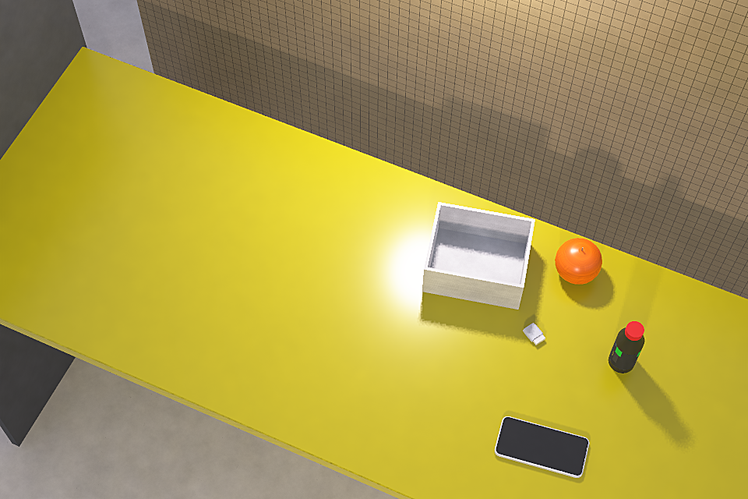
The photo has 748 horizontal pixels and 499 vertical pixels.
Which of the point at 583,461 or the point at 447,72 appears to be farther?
the point at 447,72

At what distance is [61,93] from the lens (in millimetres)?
2438

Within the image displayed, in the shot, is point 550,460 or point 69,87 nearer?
point 550,460

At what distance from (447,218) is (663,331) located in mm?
433

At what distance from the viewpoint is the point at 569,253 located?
218.3 centimetres

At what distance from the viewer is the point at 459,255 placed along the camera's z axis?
7.412 feet

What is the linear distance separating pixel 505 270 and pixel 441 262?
116mm

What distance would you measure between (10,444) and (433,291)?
4.154ft

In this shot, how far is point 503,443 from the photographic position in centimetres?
207.5

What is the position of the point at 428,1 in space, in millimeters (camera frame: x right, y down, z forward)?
(100, -455, 2280)

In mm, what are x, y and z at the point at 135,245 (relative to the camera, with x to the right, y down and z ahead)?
(-436, -8, 2269)

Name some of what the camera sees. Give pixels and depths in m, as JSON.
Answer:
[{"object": "plug", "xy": [534, 334], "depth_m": 2.172}, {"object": "bottle", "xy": [627, 348], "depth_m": 2.069}]

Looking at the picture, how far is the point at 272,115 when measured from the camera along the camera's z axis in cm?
284.1

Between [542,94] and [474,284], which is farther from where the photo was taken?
[542,94]

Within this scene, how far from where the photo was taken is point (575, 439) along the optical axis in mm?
2079

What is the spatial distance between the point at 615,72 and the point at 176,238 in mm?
852

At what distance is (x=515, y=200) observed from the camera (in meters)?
2.70

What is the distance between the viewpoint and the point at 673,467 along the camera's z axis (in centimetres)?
206.4
